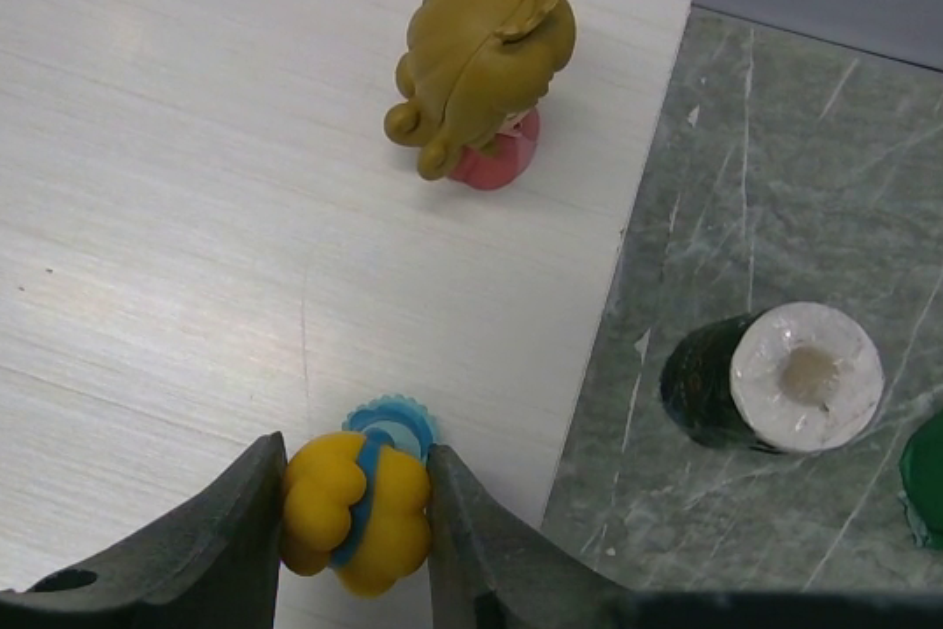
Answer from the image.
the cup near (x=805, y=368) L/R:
right
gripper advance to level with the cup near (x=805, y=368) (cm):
20.2
